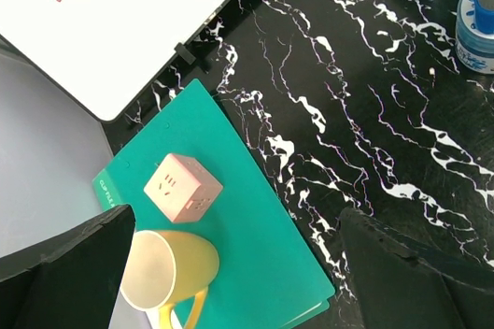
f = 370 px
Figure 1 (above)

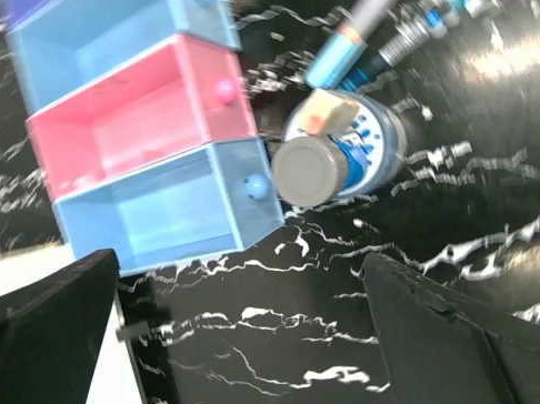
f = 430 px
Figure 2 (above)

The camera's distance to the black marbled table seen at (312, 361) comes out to 0.355 m.
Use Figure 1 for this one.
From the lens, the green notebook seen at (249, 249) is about 0.431 m away.
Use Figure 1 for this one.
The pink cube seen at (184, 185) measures 0.080 m across.
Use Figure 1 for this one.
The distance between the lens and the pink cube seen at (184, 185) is 0.418 m.
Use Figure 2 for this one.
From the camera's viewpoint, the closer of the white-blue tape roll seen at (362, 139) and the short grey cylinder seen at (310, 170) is the short grey cylinder.
